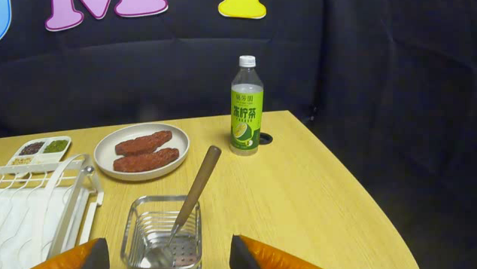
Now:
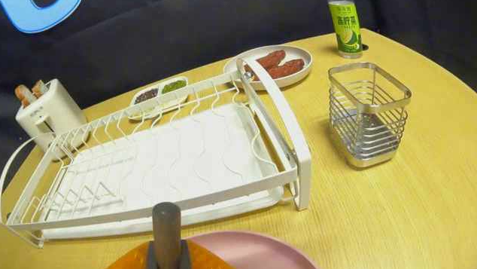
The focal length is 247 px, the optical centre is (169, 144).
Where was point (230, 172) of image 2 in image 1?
[32, 256]
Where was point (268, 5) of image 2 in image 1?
[185, 70]
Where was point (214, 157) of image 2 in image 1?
[30, 236]
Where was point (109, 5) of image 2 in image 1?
[28, 44]
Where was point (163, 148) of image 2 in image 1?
[5, 211]
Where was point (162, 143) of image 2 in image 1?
[7, 206]
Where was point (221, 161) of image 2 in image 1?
[32, 242]
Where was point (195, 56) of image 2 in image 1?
[95, 112]
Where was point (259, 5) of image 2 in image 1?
[174, 69]
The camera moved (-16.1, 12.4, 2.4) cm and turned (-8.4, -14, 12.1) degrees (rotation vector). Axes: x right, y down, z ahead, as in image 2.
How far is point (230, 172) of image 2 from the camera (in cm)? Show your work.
In image 1: (32, 256)
Lens distortion: too large to triangulate
Estimated depth ≈ 31.3 cm
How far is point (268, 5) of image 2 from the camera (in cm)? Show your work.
In image 1: (185, 70)
Lens distortion: too large to triangulate
Estimated depth ≈ 60.1 cm
